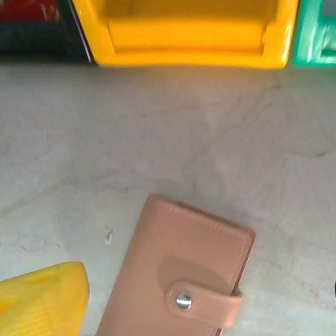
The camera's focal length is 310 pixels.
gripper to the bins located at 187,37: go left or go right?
left
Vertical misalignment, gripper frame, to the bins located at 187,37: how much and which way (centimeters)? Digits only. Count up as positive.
+5.8
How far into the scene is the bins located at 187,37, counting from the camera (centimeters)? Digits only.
18.0
